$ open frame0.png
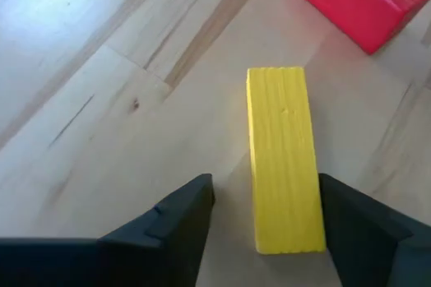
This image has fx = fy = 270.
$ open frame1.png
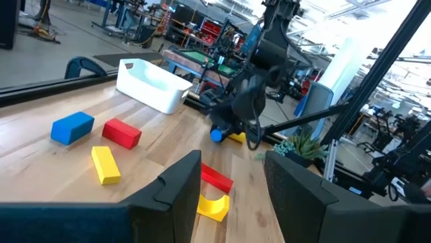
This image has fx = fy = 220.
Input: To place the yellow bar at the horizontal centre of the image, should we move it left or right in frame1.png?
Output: right
